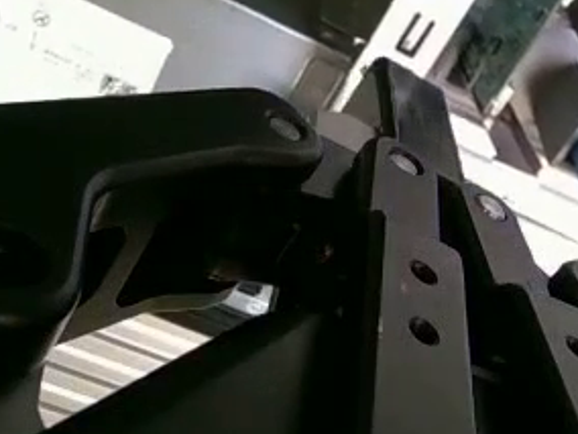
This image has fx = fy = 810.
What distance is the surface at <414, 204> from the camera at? 10.8 cm
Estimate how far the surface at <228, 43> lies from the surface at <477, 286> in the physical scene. 12.8 cm
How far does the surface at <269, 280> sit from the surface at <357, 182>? 1.8 cm
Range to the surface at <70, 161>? 8.7 cm
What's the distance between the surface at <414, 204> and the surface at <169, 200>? 3.3 cm
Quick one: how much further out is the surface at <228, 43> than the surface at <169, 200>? 11.6 cm
